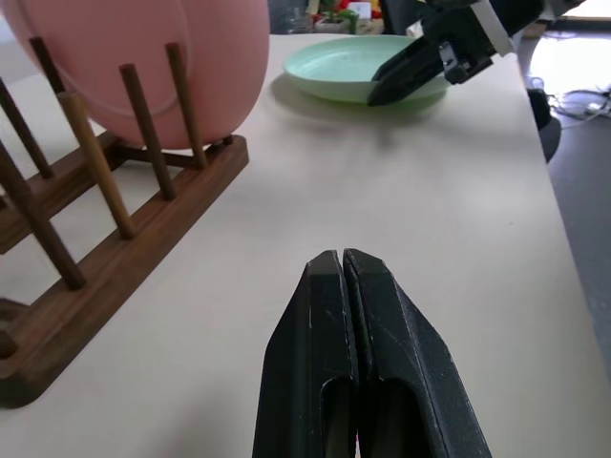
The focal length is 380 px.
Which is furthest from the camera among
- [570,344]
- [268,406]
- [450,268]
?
[450,268]

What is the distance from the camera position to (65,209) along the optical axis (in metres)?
0.261

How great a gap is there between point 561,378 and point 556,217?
0.385ft

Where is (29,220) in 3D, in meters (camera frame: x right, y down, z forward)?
(-0.116, -0.004, 0.155)

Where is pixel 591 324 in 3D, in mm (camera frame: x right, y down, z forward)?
(132, 44, 171)

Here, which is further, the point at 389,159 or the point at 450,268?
the point at 389,159

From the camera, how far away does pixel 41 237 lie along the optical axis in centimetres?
16.0

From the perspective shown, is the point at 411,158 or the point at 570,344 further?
the point at 411,158

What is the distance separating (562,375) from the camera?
153 millimetres

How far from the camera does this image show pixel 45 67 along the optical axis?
0.811ft

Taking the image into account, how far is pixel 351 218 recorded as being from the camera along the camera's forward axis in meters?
0.237

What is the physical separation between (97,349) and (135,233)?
0.209ft

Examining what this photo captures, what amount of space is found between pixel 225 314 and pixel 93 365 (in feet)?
0.200

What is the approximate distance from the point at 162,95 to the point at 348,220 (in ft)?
0.467

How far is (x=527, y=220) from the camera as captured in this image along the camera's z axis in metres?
0.231

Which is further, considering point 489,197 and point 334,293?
point 489,197

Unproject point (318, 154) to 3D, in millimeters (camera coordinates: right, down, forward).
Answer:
(10, -61, 301)

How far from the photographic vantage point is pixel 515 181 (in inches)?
10.33

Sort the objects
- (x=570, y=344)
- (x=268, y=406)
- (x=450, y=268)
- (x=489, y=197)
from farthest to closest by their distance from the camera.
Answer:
(x=489, y=197) → (x=450, y=268) → (x=570, y=344) → (x=268, y=406)

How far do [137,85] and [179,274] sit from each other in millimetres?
101

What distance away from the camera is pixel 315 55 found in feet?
1.546

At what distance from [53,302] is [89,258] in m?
0.029

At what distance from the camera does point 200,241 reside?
0.742 feet
